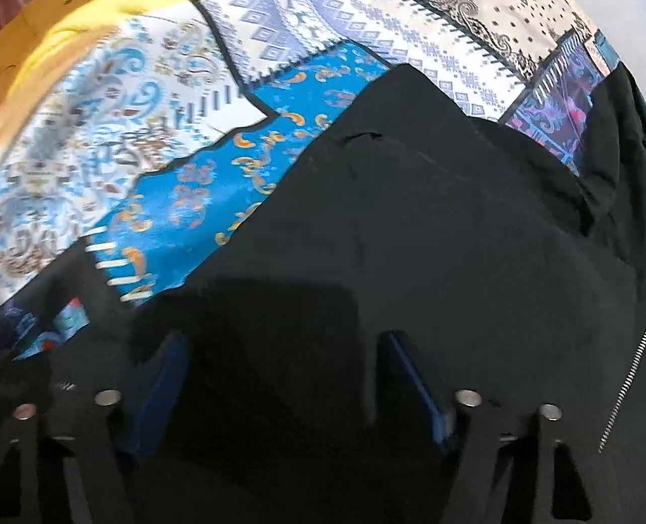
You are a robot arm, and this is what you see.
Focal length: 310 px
(1) Distance of the point at (412, 118) from the lens?
Solution: around 6 inches
(2) Report the depth value at the point at (380, 221).
Solution: around 5 inches
(3) Between the point at (268, 97) and the point at (447, 118), what's the distance?
Solution: around 5 inches
(4) Tell me how far into the scene the point at (367, 113) sits, measured from the camera.
Solution: around 6 inches
(5) How far is the point at (286, 56) from me, looking through this camera?
Solution: around 8 inches
(6) When you look at this picture and think about how far things are from the camera, which would you say is nearer, the point at (333, 13) or the point at (268, 97)?
Solution: the point at (268, 97)
(7) Distance, the point at (286, 56) to the point at (333, 13)?
Solution: around 4 inches
